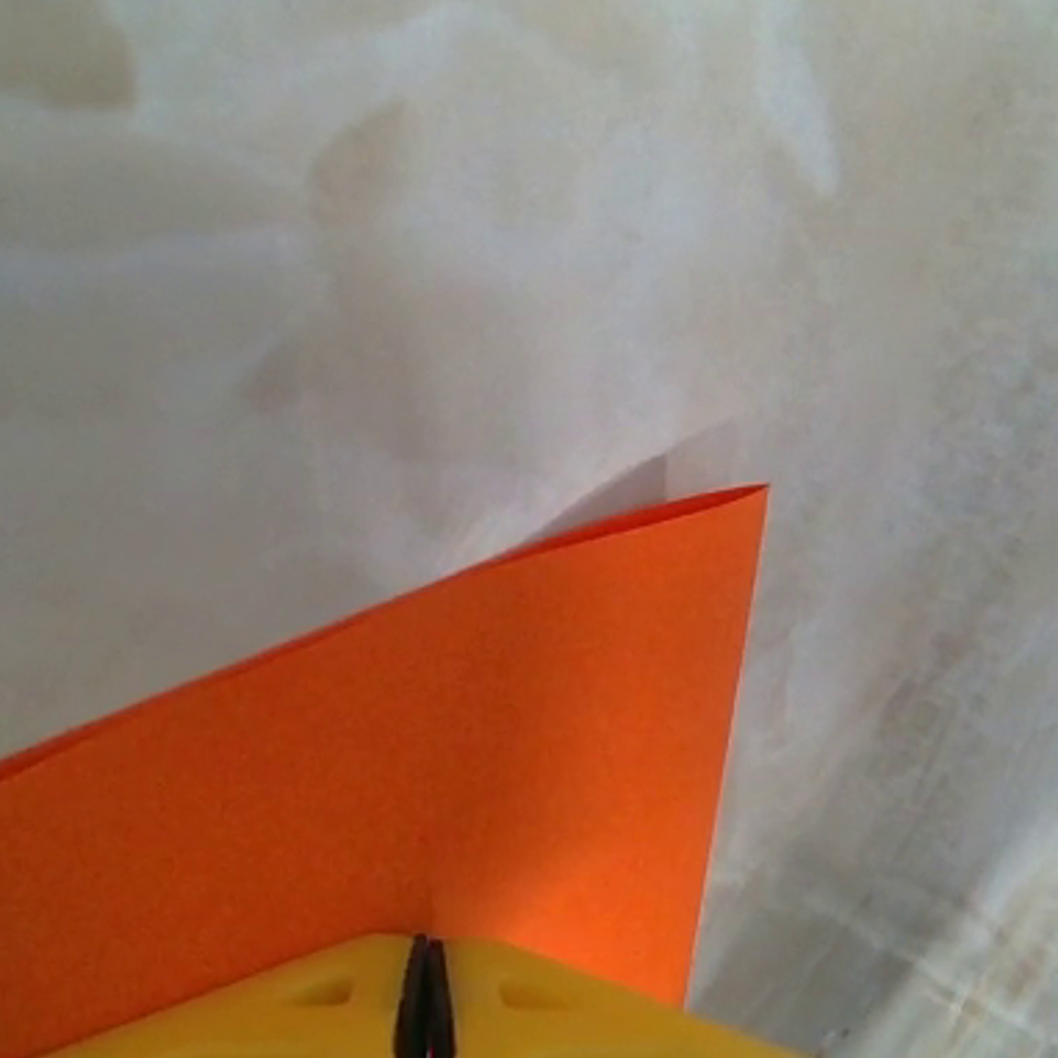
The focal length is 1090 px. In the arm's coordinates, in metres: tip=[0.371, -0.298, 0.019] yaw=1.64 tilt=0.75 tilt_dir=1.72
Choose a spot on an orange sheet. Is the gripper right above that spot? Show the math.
Orange sheet: at (486, 754)
Spot straight below the gripper: (411, 977)
Gap right in the picture ≈ 0.007 m
Gap up in the picture ≈ 0.021 m
Picture right, in the arm's axes = (cos(yaw), sin(yaw)) = (cos(1.64), sin(1.64)) = (-0.069, 0.998)
Picture up, in the arm's axes = (-sin(yaw), cos(yaw)) = (-0.998, -0.069)
Move = gap right × picture right + gap up × picture up = 0.007 × (-0.069, 0.998) + 0.021 × (-0.998, -0.069) = (-0.021, 0.006) m
Goal = tip + move = (0.371, -0.298) + (-0.021, 0.006) = (0.350, -0.292) m
Distance to move = √((-0.021)² + 0.006²) = 0.022 m
Lined up (within 0.02 m)? 0.022 ≥ 0.02, so no
